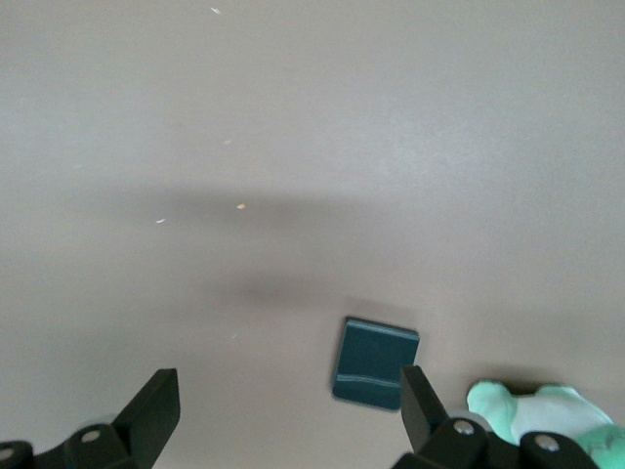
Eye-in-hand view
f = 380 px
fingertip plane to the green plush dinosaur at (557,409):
125 mm
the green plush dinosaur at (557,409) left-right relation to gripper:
Right
